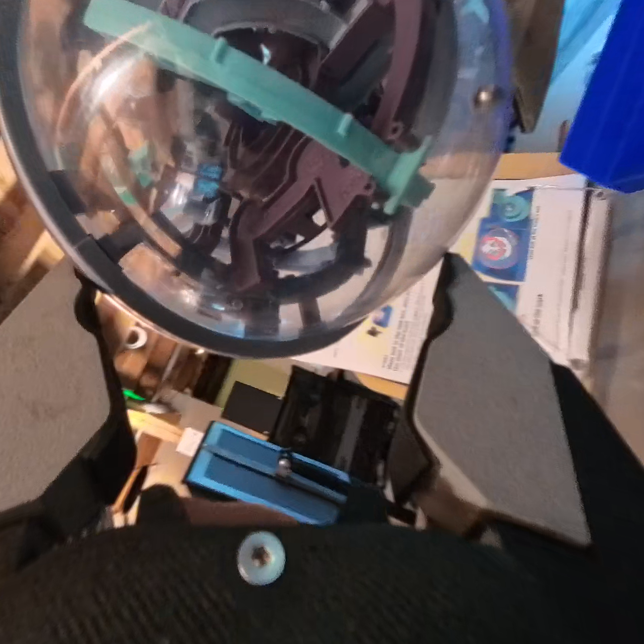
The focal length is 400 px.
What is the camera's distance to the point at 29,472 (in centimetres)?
6.0

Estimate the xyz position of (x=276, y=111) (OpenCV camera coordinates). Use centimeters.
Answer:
(-1.0, -4.7, 8.4)

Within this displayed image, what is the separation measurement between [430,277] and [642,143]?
0.815 ft

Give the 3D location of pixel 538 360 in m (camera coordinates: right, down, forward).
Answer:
(0.044, 0.007, 0.093)

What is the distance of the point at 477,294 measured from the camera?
10.9 cm

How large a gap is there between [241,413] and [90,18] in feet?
9.634

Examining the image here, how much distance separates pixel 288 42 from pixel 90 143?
0.175 ft

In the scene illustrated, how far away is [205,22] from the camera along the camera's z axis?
0.273 feet

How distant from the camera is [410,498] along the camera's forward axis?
81 millimetres

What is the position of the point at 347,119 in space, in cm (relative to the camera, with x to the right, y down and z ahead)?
(0.5, -4.7, 8.9)

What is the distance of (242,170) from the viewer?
94mm

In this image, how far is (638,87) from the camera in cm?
44.8

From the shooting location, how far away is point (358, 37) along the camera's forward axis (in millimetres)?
93

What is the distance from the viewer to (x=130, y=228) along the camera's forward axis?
0.093 m

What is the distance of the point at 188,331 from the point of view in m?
0.105
